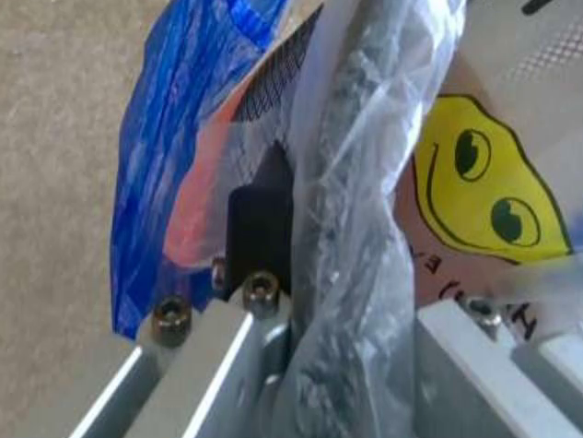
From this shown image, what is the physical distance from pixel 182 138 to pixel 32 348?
287mm

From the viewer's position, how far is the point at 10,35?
425 millimetres

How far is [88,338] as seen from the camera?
40.3 cm

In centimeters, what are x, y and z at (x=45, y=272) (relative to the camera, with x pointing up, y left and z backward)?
(-3.7, 22.6, -39.6)

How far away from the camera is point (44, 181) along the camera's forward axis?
0.41 metres

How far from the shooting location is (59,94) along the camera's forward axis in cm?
43.7

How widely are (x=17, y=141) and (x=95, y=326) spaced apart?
15.4 centimetres

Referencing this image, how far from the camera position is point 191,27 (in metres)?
0.19

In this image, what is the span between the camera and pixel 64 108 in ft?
1.43

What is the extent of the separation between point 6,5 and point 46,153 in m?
0.13

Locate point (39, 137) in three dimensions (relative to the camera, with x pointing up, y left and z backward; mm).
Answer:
(59, 249, -418)

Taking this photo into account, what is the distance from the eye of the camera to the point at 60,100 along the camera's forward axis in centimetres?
43.6

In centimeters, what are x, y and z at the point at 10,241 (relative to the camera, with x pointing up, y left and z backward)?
(-1.6, 25.6, -38.7)

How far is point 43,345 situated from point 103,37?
25.3 centimetres

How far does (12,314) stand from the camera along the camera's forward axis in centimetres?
37.6

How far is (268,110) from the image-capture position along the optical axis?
15.7 cm
